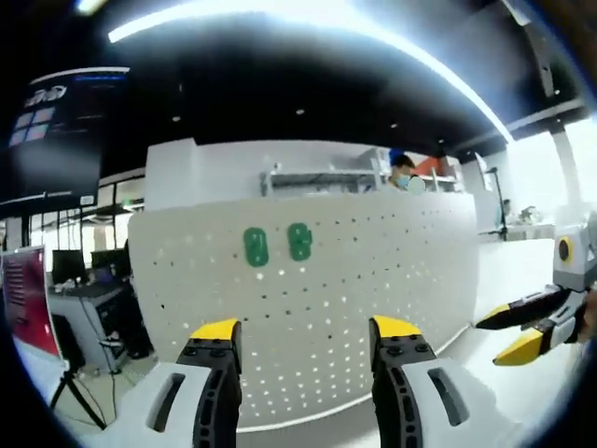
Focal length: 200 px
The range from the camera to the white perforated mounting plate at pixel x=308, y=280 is twenty-four centimetres.
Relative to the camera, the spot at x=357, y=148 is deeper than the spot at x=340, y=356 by two hundred eighty-three centimetres.
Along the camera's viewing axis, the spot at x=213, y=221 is twenty-one centimetres out.
